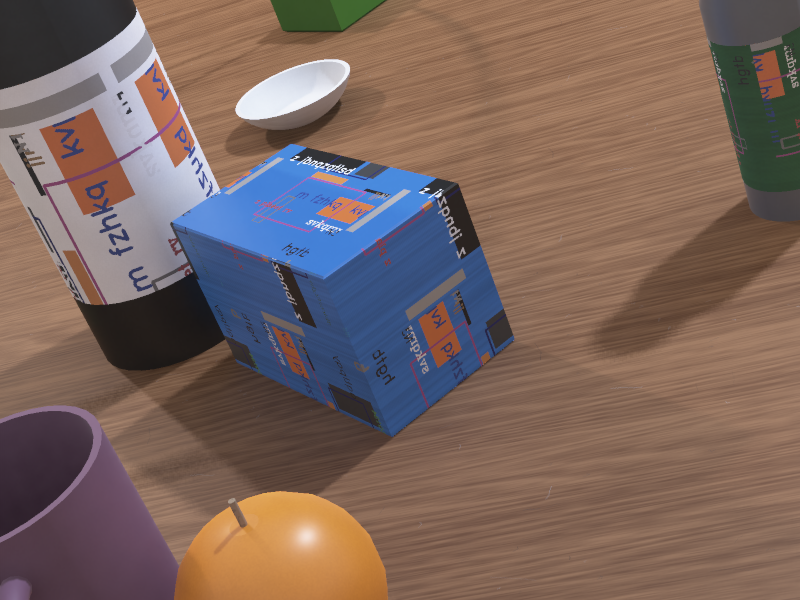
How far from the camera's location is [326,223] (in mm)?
578

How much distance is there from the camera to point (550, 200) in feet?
2.30

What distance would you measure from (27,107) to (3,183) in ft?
1.29

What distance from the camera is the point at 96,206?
64.9 centimetres

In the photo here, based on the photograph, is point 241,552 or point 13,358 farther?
point 13,358

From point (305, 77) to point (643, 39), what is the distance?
0.750 ft

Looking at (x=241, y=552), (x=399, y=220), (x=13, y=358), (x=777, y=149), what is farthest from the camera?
(x=13, y=358)

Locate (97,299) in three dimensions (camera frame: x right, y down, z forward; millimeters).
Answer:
(-144, 0, 680)

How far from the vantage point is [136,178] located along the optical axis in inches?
25.55

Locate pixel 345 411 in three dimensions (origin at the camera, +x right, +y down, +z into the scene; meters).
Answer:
(-0.023, 0.047, 0.600)

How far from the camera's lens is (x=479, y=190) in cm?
73.8

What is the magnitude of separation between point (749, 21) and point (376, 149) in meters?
0.30

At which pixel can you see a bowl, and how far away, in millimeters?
(294, 95), 932 millimeters

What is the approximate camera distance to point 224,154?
902mm

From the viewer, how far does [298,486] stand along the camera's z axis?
571 mm

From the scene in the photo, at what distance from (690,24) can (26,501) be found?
19.32 inches

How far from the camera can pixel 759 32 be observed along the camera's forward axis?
0.57 m

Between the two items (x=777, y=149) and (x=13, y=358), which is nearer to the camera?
(x=777, y=149)
